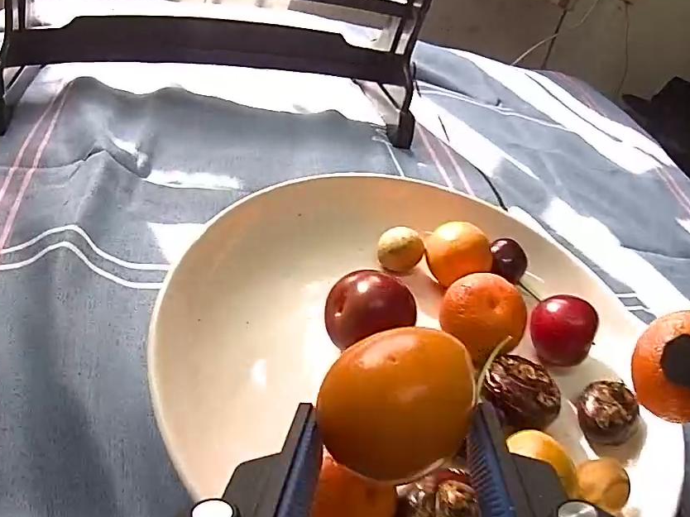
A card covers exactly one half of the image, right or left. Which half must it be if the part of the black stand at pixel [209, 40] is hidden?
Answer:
left
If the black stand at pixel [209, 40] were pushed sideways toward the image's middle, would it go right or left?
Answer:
right
